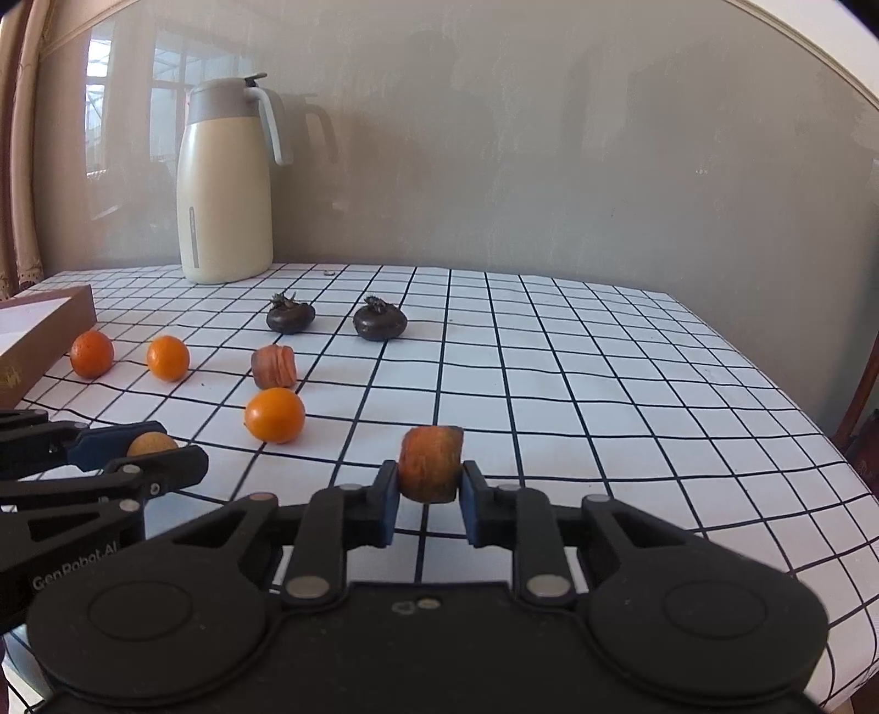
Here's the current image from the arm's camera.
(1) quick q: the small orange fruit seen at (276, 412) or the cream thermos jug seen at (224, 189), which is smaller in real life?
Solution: The small orange fruit.
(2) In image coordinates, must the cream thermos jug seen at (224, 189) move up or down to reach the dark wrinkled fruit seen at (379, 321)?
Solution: Down.
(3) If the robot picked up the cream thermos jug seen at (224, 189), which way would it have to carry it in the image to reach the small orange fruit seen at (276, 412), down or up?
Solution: Down.
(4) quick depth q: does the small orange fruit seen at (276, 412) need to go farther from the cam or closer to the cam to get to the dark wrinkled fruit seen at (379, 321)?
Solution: Farther.
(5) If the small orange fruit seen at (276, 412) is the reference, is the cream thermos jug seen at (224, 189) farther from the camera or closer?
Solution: Farther.
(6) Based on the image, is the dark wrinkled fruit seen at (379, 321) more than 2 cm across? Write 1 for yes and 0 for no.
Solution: 1
